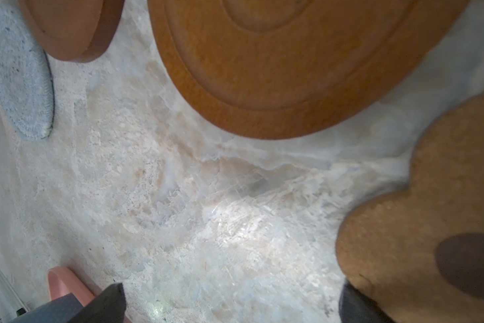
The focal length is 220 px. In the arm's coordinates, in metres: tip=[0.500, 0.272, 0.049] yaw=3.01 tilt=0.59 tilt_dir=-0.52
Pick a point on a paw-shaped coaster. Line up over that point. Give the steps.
Paw-shaped coaster: at (447, 249)
Where the gripper would land: (251, 261)
Gap right in the image ≈ 0.069 m
Gap up in the image ≈ 0.033 m
Image right, in the arm's axes = (cos(yaw), sin(yaw)) = (cos(3.01), sin(3.01)) = (-0.991, 0.131)
Image up, in the arm's axes = (-sin(yaw), cos(yaw)) = (-0.131, -0.991)
Move = gap right × image right + gap up × image up = 0.069 × (-0.991, 0.131) + 0.033 × (-0.131, -0.991) = (-0.073, -0.024) m
Target = tip + move = (0.500, 0.272) + (-0.073, -0.024) = (0.427, 0.248) m
Distance to move = √((-0.073)² + (-0.024)²) = 0.077 m
Lined up already (within 0.02 m)? 0.077 ≥ 0.02, so no
